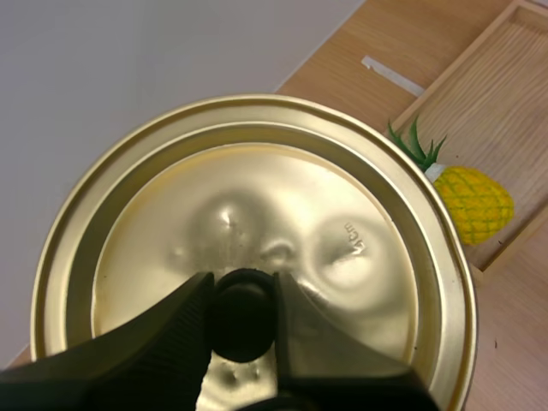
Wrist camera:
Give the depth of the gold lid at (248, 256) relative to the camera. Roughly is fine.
14 centimeters.
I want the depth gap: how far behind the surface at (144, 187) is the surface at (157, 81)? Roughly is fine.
15 centimeters.
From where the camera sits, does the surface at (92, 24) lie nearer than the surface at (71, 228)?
No.
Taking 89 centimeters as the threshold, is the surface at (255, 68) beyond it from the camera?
No.
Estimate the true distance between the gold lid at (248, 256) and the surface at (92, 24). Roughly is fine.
21 centimeters.
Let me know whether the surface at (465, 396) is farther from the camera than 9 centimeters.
Yes.
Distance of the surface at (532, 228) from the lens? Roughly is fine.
28 centimeters.
